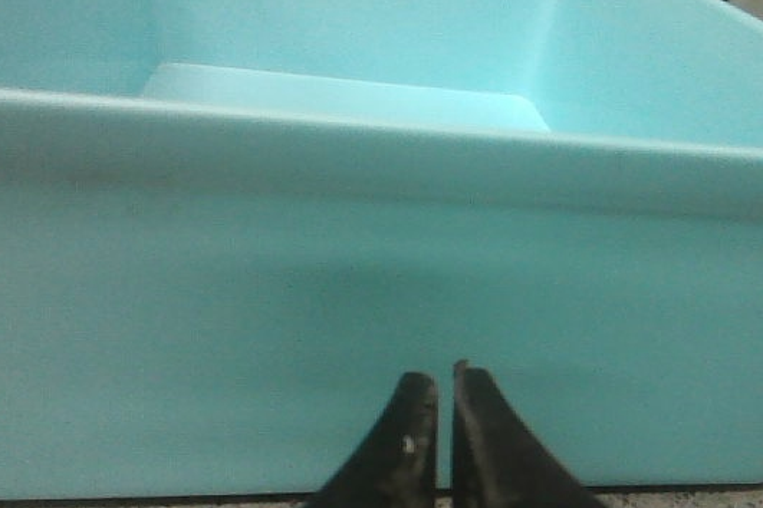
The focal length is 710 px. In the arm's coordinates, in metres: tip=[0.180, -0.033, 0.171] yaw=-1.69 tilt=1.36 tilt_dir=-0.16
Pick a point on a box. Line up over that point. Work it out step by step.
Box: pixel (413, 327)
Where the gripper would land: below the picture
Gap right in the picture ≈ -0.004 m
Gap up in the picture ≈ 0.037 m
Picture right, in the arm's axes = (cos(yaw), sin(yaw)) = (cos(-1.69), sin(-1.69)) = (-0.119, -0.993)
Picture up, in the arm's axes = (-sin(yaw), cos(yaw)) = (0.993, -0.119)
Move = gap right × picture right + gap up × picture up = -0.004 × (-0.119, -0.993) + 0.037 × (0.993, -0.119) = (0.037, 0.000) m
New position = tip + move = (0.180, -0.033) + (0.037, 0.000) = (0.217, -0.033) m
Length of the move = √(0.037² + 0.000²) = 0.037 m
Lined up before moving (within 0.02 m)? 0.037 ≥ 0.02, so no
